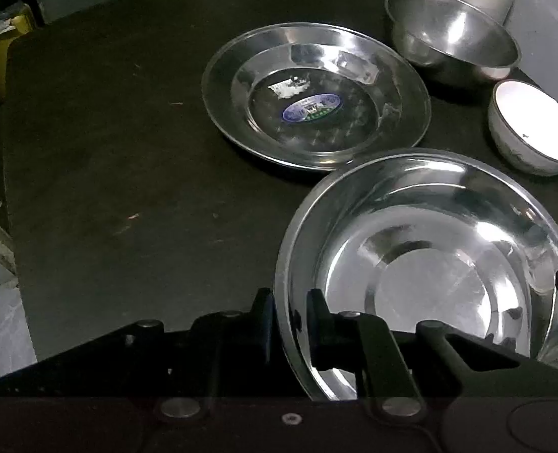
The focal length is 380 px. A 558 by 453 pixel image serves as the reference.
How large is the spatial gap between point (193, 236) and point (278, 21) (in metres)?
0.237

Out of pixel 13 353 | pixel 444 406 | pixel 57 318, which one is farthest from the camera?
pixel 13 353

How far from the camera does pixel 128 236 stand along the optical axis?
205 millimetres

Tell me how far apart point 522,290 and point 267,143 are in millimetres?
179

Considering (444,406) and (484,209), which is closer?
(444,406)

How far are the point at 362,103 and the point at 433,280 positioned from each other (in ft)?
0.478

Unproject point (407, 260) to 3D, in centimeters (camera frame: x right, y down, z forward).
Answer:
(6.7, 1.8, 19.1)

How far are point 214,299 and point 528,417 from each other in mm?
160

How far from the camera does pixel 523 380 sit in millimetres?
62

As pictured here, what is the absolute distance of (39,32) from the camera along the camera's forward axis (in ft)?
1.037

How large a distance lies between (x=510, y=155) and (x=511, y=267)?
94 millimetres

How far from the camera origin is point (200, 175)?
229mm

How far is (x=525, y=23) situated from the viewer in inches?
11.49

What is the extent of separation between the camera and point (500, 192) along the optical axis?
0.178 m

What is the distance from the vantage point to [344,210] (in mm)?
182

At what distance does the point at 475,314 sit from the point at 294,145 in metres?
0.151

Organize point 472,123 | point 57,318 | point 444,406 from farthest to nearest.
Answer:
point 472,123 > point 57,318 > point 444,406

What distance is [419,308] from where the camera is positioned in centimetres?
18.2

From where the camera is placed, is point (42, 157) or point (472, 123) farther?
point (472, 123)

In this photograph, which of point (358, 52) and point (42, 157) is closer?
point (42, 157)

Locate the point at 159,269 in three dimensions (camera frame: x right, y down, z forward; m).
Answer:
(-0.065, 0.023, 0.196)

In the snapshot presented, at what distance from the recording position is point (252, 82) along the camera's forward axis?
0.265 meters

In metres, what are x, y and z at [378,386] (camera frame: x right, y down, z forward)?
(0.019, 0.032, 0.069)
